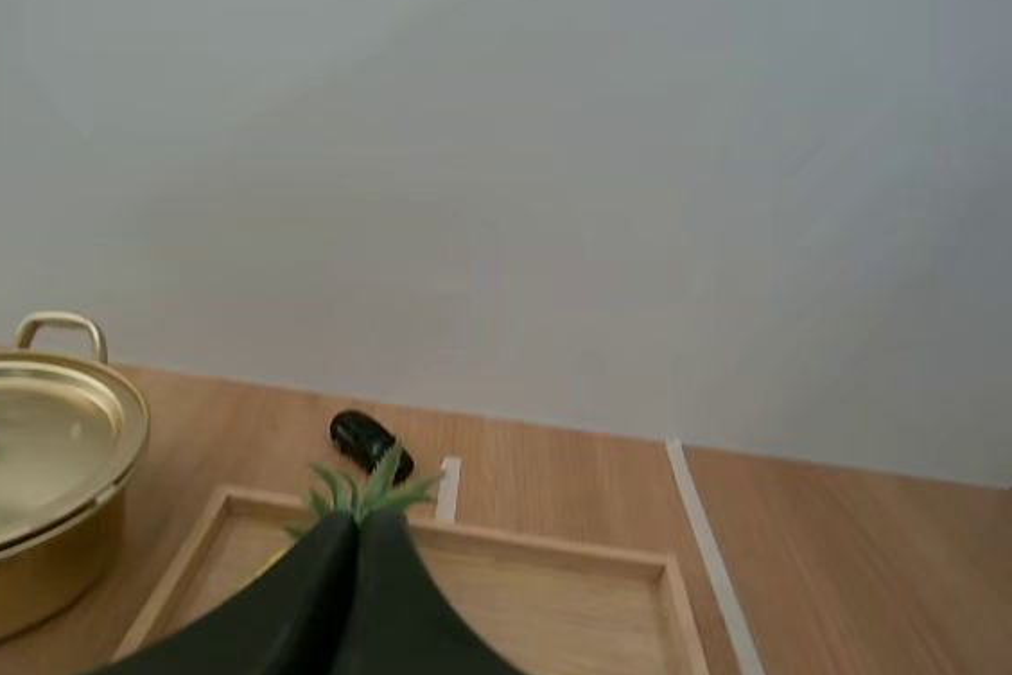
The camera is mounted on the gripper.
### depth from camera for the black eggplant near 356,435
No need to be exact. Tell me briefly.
Somewhere near 18 inches.

